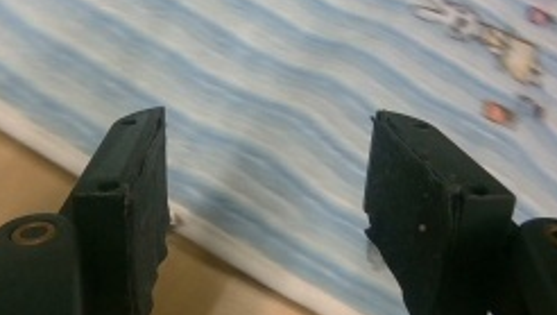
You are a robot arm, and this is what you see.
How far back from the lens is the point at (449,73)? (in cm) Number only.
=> 20.6
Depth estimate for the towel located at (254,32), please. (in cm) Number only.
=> 18.3
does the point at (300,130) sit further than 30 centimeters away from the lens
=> nope
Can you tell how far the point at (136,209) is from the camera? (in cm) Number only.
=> 7.7
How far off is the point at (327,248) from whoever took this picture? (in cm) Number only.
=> 16.3
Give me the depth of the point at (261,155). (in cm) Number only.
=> 16.7
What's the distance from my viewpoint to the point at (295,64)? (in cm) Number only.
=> 18.4
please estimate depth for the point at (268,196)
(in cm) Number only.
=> 16.3
